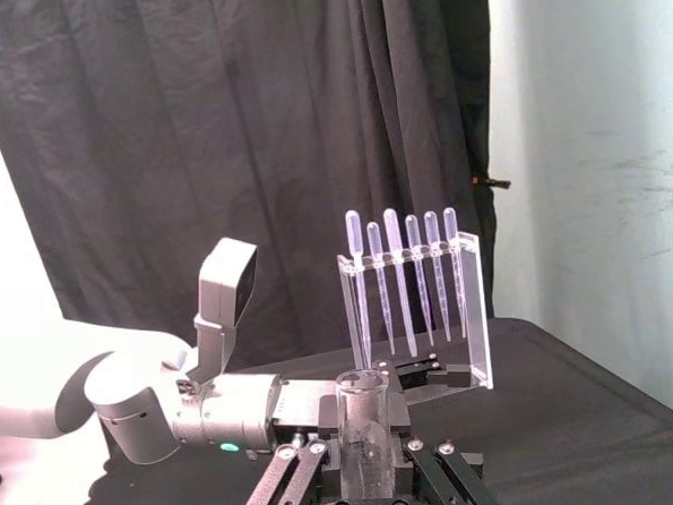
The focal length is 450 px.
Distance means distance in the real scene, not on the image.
How far is it from the point at <285, 65> over to the point at <130, 236>? Answer in a sentence.
Answer: The estimated distance from the point at <130, 236> to the point at <285, 65> is 625 mm.
If I'm looking through this camera, how far away is the point at <161, 246>? Answer in a sentence.
Answer: Looking through the camera, the point at <161, 246> is about 1230 mm away.
which is nearer, the point at <455, 139> or the point at <285, 65>
Answer in a sentence.
Answer: In this photo, of the point at <455, 139> and the point at <285, 65>, the one closer to the camera is the point at <455, 139>.
Tell me how far into the scene the point at <54, 71> sits, measured from the camera. Answer in a sentence.
Answer: The point at <54, 71> is at a depth of 1147 mm.
I need to know which is nearer the camera, the point at <319, 190> or the point at <403, 154>. Answer in a sentence.
Answer: From the camera's viewpoint, the closer of the point at <319, 190> and the point at <403, 154> is the point at <403, 154>.
